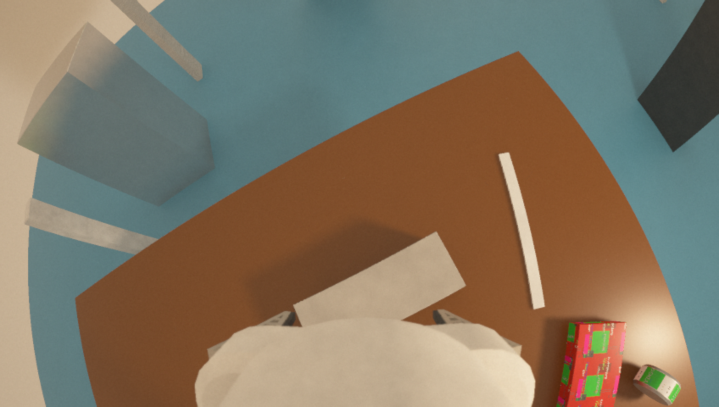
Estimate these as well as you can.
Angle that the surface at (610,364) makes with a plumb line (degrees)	90
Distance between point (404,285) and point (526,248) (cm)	20
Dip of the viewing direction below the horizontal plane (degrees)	68
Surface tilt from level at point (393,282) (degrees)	0
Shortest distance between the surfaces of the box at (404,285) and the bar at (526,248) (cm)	10
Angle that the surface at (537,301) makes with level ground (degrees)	2
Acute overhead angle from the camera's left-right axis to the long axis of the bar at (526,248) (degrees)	83
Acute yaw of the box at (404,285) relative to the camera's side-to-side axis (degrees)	26
